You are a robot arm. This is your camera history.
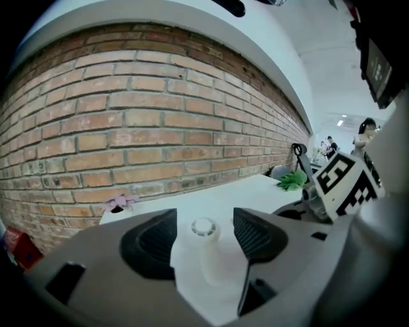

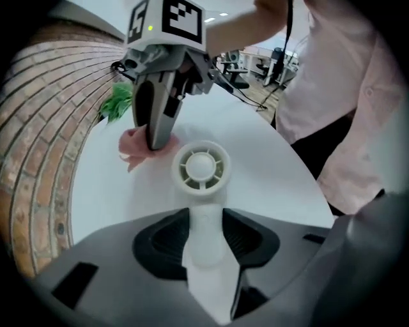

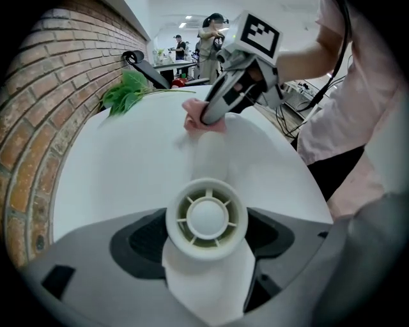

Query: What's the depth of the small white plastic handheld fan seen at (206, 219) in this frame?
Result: About 6.1 centimeters
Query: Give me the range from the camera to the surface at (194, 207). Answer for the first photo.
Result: About 28.7 centimeters
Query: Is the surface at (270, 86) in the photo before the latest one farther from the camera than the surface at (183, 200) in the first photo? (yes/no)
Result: Yes
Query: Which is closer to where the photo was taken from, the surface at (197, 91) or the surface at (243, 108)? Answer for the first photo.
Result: The surface at (197, 91)
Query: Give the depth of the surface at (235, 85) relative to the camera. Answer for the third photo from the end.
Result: About 37.4 centimeters
